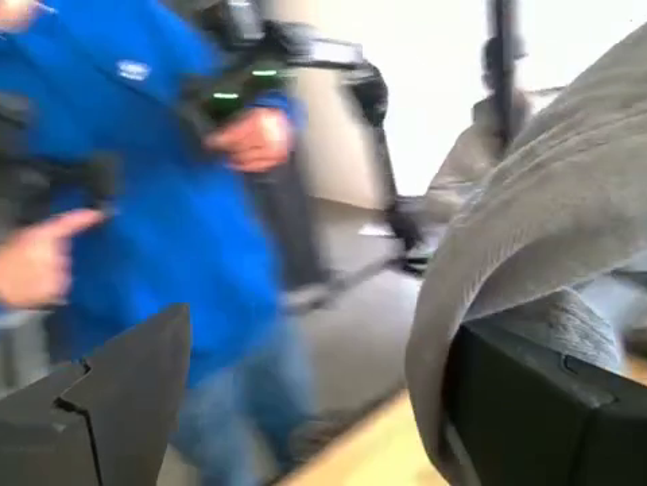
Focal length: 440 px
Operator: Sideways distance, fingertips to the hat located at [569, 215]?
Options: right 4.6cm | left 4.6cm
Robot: right 4.6cm
